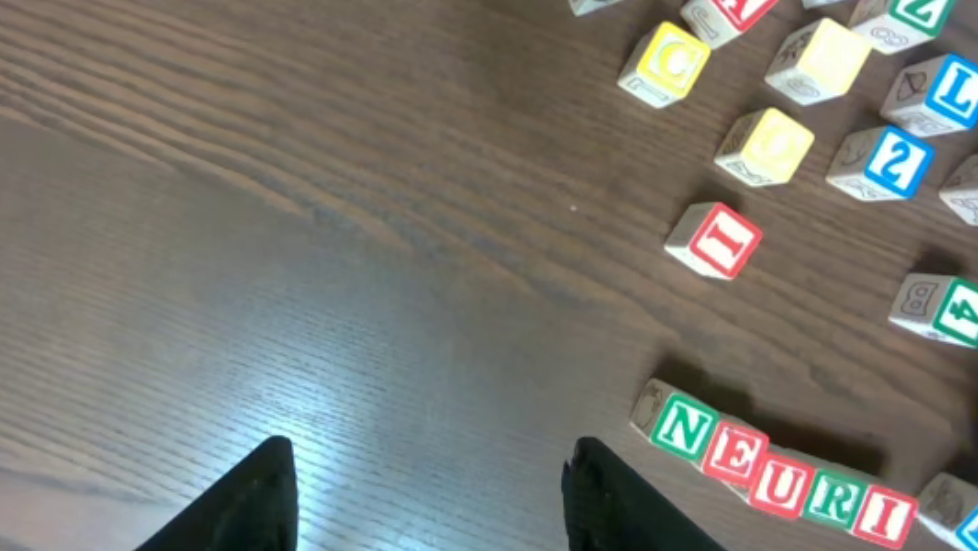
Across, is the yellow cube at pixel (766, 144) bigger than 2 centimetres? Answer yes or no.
Yes

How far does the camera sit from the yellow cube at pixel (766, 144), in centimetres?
30.6 centimetres

